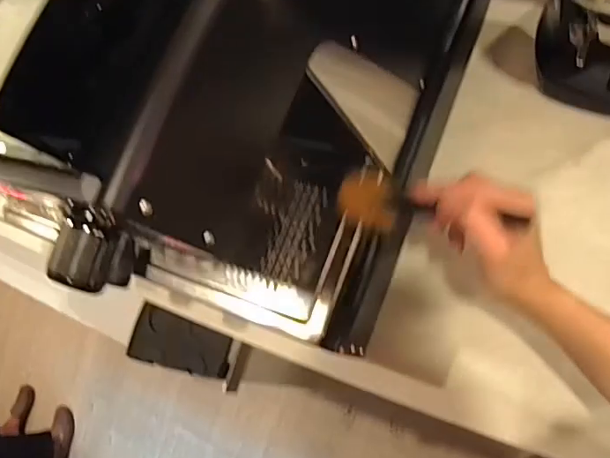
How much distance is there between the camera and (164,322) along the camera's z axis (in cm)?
87.6

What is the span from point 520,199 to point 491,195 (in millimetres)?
26

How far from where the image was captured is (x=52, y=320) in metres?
2.278

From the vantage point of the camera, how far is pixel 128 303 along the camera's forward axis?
92.4 centimetres

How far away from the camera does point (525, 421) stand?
21.29 inches

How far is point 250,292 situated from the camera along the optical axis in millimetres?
577

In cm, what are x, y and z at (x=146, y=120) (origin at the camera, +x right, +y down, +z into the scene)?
(-8.7, -6.1, 28.6)

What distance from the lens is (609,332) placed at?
15.27 inches

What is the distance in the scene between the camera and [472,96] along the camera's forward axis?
0.681 meters

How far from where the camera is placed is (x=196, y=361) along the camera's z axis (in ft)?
2.688

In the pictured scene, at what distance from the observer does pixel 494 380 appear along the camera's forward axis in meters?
0.567

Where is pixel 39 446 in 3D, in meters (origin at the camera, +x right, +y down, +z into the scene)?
(-1.289, 0.951, 2.195)

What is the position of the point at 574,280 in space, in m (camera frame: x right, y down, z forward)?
(0.308, 0.051, 0.566)
